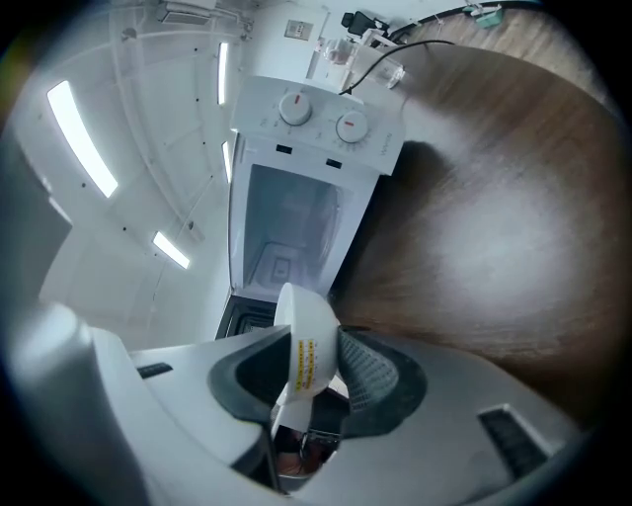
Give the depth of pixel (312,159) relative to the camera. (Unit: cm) 20.3 cm
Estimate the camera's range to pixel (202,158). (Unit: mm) 2753 mm
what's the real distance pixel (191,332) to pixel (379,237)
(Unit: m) 4.494 m
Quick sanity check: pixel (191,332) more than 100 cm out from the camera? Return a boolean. true
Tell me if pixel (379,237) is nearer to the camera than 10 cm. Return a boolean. false
